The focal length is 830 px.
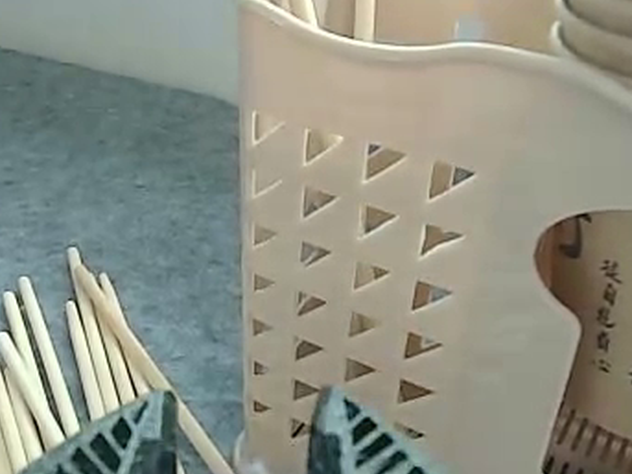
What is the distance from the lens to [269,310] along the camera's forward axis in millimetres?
231

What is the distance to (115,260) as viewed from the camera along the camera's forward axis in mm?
374

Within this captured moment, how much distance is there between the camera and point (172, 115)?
20.32 inches

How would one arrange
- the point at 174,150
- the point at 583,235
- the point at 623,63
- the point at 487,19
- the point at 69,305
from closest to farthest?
the point at 623,63, the point at 583,235, the point at 487,19, the point at 69,305, the point at 174,150

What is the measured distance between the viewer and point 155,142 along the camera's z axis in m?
0.483

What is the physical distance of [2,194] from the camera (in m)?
0.419

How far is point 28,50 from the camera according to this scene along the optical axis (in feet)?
1.996

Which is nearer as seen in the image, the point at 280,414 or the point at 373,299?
the point at 373,299

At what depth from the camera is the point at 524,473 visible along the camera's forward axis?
0.696 ft

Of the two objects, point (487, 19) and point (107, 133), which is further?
point (107, 133)

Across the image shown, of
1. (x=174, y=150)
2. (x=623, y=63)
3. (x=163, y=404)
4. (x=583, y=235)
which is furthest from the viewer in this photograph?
(x=174, y=150)

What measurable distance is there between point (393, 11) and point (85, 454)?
0.168 meters

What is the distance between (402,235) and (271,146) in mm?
38

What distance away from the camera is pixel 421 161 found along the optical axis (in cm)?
18.5

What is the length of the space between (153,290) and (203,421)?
8.4cm

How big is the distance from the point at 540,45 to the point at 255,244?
0.092m

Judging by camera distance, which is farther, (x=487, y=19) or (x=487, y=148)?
(x=487, y=19)

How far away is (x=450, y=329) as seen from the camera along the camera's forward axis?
0.202 meters

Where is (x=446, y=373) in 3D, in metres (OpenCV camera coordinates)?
(0.032, 0.034, 0.209)

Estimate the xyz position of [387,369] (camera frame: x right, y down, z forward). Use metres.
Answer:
(0.019, 0.035, 0.219)

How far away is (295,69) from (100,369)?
0.165 metres

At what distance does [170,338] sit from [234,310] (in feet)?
0.105

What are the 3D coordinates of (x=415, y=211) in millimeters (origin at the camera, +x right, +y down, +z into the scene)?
(22, -6, 191)
